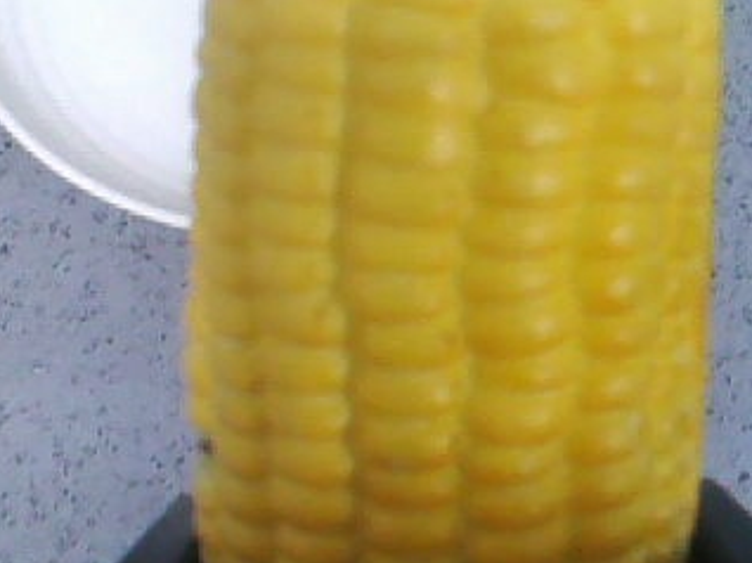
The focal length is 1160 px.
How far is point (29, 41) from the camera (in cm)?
34.0
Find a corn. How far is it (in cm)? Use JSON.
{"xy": [459, 95], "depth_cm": 8.4}
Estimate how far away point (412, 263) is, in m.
0.086
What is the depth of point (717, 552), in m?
0.096
